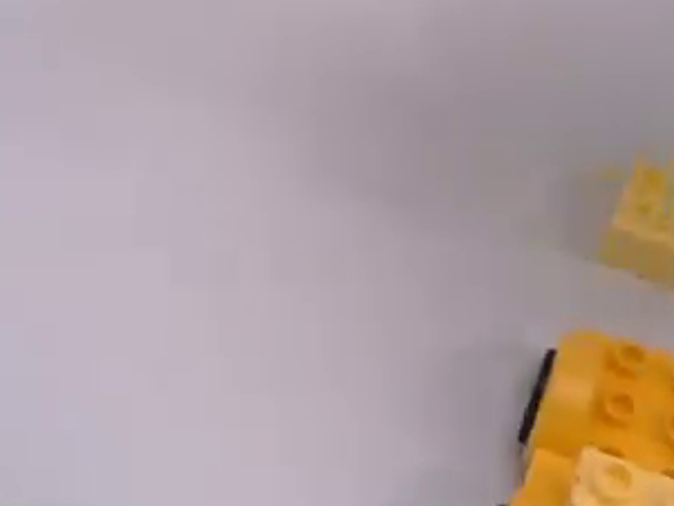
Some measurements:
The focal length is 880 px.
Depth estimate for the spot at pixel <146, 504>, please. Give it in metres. 0.234 metres.
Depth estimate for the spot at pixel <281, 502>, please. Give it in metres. 0.235 metres.
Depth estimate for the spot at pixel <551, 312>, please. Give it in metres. 0.274 metres.
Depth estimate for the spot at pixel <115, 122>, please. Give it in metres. 0.324 metres.
